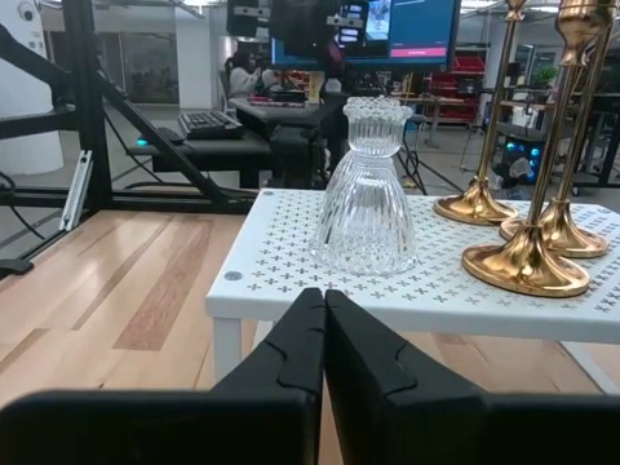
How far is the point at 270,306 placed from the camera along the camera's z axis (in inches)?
8.21

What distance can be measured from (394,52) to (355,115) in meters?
0.855

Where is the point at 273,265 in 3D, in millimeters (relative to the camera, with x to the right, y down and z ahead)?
(-22, 19, 245)

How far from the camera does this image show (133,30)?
11.222 ft

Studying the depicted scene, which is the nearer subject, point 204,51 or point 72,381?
point 72,381

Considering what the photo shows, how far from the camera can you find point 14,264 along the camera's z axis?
50.4 cm

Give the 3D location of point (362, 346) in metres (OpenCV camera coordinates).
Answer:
(0.009, 0.019, 0.072)

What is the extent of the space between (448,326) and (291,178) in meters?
0.588

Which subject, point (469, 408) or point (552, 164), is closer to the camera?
point (469, 408)

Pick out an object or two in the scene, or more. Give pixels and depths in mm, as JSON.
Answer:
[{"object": "gold bases", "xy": [526, 252], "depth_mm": 242}]

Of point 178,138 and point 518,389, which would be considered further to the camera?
point 178,138

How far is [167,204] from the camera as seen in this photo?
2.449ft

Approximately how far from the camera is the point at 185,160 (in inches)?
28.44

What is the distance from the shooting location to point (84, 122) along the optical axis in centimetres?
68.3

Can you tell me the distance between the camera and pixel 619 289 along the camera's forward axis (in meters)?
0.243

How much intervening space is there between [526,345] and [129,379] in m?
0.371

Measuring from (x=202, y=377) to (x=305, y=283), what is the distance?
17.8 cm

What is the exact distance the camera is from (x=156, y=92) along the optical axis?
141.11 inches
